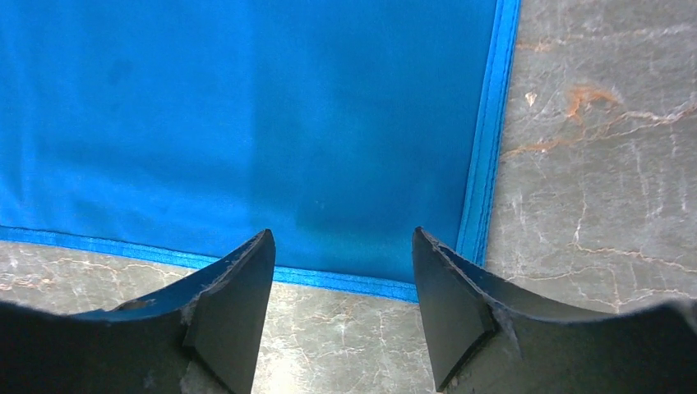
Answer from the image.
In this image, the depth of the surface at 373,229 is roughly 16.6 centimeters.
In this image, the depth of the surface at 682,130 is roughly 13.7 centimeters.
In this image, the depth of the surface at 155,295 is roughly 8.3 centimeters.
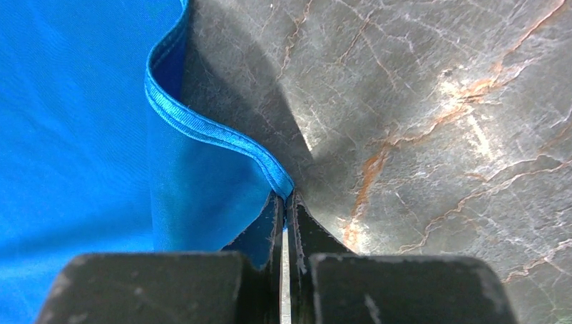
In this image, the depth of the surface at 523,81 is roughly 10.7 centimeters.
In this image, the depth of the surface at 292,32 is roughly 12.8 centimeters.
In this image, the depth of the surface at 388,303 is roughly 3.1 centimeters.
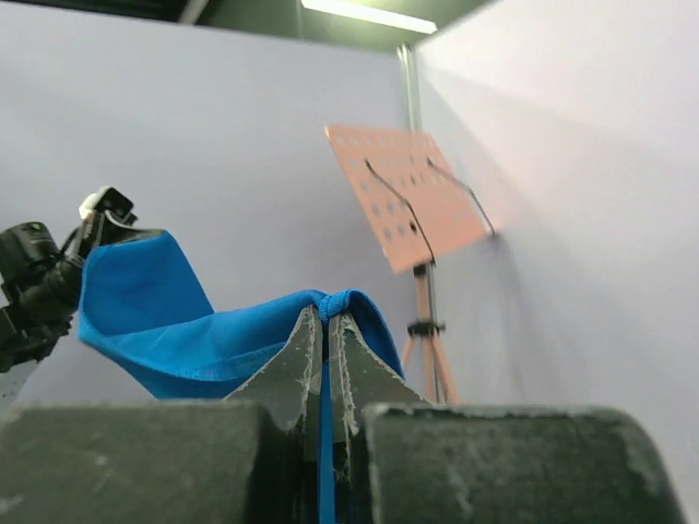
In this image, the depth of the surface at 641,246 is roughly 77.3 centimeters.
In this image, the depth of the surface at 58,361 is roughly 78.7 centimeters.
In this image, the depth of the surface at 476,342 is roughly 109.8 centimeters.
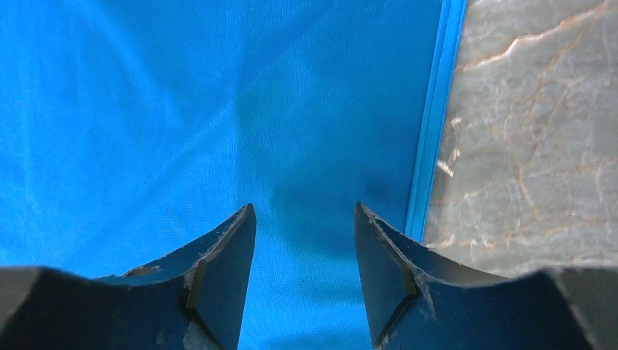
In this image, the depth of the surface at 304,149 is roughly 15.8 centimeters.
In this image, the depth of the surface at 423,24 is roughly 13.4 centimeters.
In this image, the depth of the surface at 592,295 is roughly 3.3 centimeters.
